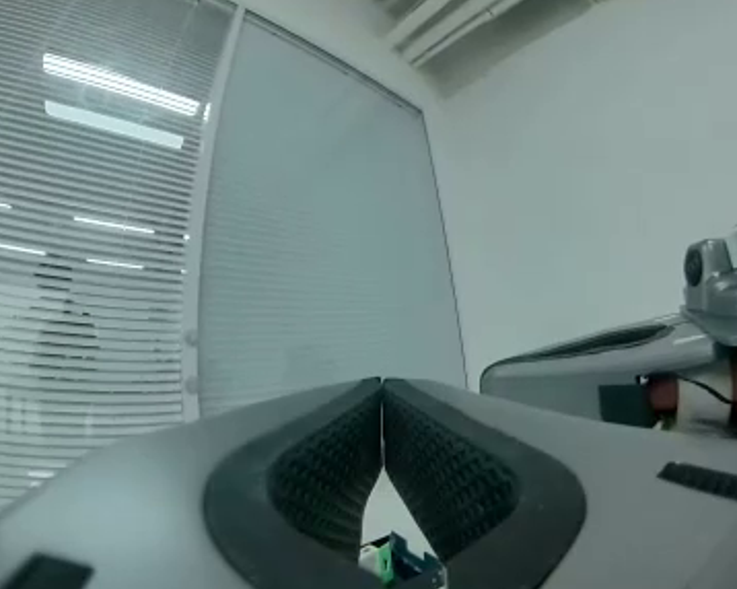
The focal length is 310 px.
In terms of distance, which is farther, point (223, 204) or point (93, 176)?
point (223, 204)

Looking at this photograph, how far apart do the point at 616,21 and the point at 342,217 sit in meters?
1.55

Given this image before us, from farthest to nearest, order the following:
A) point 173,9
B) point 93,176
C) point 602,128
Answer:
point 602,128 → point 173,9 → point 93,176

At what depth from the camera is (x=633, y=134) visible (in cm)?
88.1

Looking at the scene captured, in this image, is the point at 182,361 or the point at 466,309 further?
the point at 466,309

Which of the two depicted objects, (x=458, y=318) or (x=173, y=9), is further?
(x=458, y=318)

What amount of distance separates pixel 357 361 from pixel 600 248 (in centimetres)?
99.6

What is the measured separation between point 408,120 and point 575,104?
31.94 inches

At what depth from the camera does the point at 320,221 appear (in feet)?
3.21

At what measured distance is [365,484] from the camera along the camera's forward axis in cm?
10.4

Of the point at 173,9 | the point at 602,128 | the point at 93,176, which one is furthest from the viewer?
the point at 602,128

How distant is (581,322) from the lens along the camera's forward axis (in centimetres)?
107.0

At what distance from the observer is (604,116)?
37.48 inches

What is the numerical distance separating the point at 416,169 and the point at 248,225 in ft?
2.96

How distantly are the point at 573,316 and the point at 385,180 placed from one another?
3.075 feet

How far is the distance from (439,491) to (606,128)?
58.05 inches

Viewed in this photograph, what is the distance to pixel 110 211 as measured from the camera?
22.82 inches

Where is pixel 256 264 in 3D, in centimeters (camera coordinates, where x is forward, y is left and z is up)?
(81.7, 30.4, 7.5)

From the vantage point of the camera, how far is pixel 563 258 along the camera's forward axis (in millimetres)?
1121

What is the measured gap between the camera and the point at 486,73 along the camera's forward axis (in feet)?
4.38

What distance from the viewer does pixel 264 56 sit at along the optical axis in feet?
2.91

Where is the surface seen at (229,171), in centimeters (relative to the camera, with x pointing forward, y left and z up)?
(78.7, 39.6, 33.4)

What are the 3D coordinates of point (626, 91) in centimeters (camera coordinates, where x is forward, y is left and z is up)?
(86.7, -107.5, 78.9)
